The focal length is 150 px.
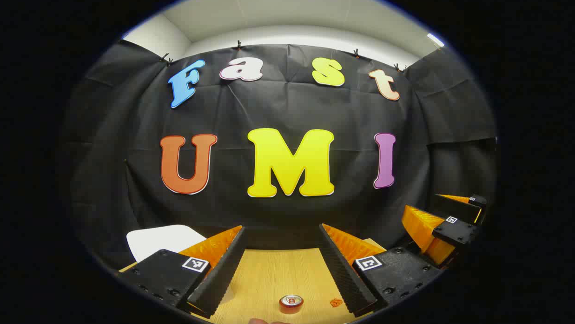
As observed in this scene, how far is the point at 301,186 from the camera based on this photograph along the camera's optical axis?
568 mm

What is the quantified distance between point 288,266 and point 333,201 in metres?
0.358

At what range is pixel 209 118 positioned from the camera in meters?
0.565

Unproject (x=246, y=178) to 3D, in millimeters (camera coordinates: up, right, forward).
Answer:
(-75, -161, 560)

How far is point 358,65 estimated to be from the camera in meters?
0.640

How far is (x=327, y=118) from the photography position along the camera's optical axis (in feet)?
1.967

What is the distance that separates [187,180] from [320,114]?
66.3 cm

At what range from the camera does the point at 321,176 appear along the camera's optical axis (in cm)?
57.5

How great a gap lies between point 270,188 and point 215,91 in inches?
22.23

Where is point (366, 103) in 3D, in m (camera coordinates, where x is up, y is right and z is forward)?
(0.329, 0.388, 0.604)

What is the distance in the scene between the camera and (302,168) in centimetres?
57.2

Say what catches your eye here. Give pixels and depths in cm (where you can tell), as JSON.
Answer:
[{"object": "pale wooden desk", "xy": [276, 274], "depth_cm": 39.8}, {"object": "black cloth wall", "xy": [286, 111], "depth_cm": 58.8}, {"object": "small orange scrap", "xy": [336, 302]}, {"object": "can", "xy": [291, 303]}]

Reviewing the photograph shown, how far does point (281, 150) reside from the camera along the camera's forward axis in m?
0.571

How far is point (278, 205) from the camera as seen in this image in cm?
56.4

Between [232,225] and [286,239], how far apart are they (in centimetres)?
24.3
